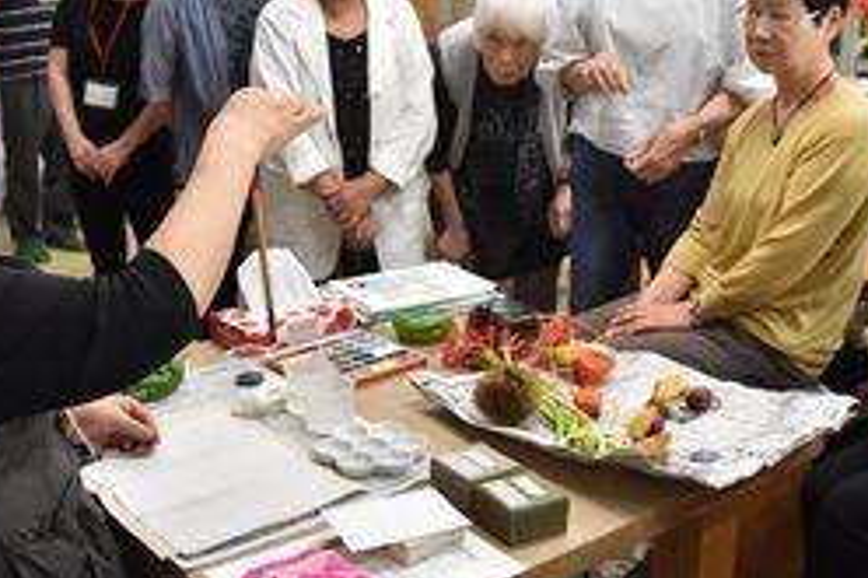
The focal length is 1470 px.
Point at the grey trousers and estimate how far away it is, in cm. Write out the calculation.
Position in the image: (708, 352)
Endpoints: (582, 313), (817, 383)
Size in the image = √((817 − 582)² + (383 − 313)²) = 245 px
Physical size ≈ 44.4 cm
Depth = focal length × physical size ÷ size in the image = 1470 × 44.4 ÷ 245 = 266.4 cm
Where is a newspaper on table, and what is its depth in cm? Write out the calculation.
Position in the image: (694, 439)
Endpoints: (411, 380), (841, 425)
Size in the image = √((841 − 411)² + (425 − 380)²) = 432 px
Physical size ≈ 61.9 cm
Depth = focal length × physical size ÷ size in the image = 1470 × 61.9 ÷ 432 = 210.6 cm
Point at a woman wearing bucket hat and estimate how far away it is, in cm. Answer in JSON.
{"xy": [358, 92], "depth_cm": 325.8}
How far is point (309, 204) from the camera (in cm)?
330.3
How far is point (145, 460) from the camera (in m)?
2.038
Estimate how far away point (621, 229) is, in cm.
330.3
